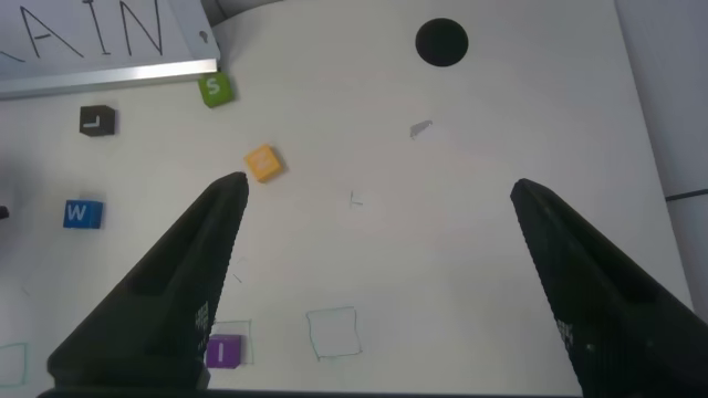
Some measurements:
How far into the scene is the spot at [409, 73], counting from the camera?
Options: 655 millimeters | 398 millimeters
398 millimeters
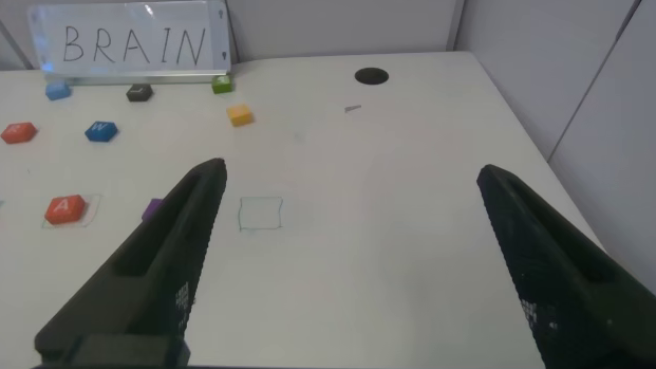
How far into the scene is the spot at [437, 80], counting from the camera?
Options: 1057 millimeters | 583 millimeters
583 millimeters
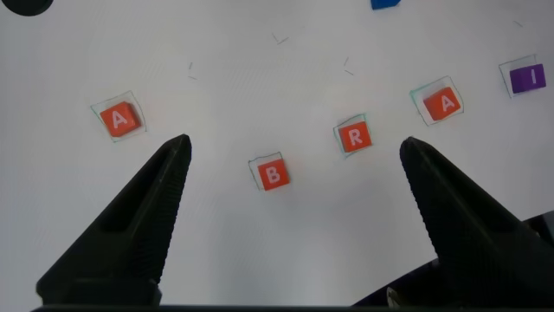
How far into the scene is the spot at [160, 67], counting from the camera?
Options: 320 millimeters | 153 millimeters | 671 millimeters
320 millimeters
